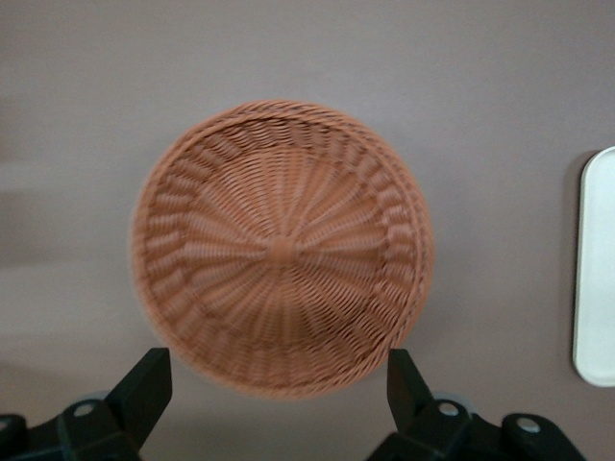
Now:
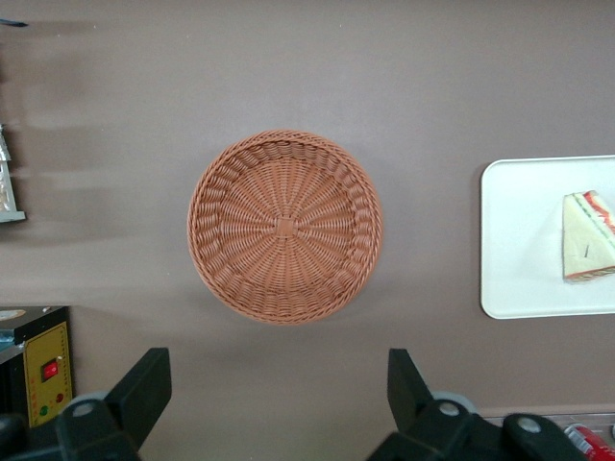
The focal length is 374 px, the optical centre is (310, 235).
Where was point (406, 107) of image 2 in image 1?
[468, 64]
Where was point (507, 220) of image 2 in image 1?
out of view
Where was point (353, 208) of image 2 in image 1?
[385, 222]
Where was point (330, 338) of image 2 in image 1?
[348, 408]
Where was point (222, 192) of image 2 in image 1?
[186, 198]
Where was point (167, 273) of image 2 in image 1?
[113, 314]
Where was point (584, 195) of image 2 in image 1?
out of view
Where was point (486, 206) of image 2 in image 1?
[588, 216]
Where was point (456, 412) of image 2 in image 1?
on the gripper
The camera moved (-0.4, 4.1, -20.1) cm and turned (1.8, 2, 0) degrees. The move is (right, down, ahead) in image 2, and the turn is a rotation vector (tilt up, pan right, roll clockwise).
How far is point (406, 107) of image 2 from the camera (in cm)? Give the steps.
In image 1: (468, 64)
Lens distortion: small
Corrected for the turn = (468, 64) rotated by (-1.8, -2, 0) degrees = (451, 80)
Parallax in x = 451 - 406 = 45 px
Pixels from centre = 451 - 310 = 141 px
Depth = (focal length * move right - pixels from centre * move ahead) / parallax = (374 * (-0.4) - 141 * (-20.1)) / 45 = (-149.6 - (-2834.1)) / 45 = 2684.5 / 45 = 59.7 cm
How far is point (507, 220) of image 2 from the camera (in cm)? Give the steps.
In image 1: out of view, so can't triangulate
Estimated depth: about 61.5 cm
